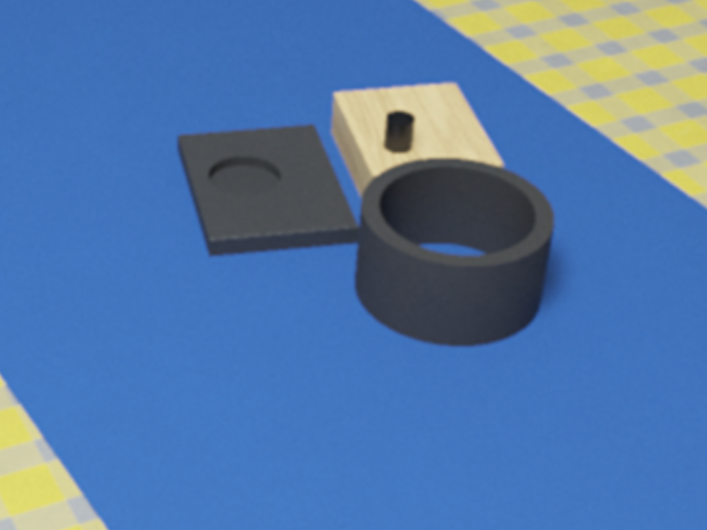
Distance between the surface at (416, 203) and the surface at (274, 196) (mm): 78 mm
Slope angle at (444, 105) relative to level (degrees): 0 degrees
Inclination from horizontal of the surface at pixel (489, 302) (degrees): 90 degrees
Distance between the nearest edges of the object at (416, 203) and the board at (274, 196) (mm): 10 mm
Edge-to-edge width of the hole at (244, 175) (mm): 39 mm
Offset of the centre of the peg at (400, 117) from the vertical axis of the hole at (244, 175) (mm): 82 mm
